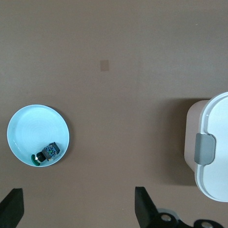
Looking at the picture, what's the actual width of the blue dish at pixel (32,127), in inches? about 7 inches
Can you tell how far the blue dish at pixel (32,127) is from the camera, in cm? about 56 centimetres
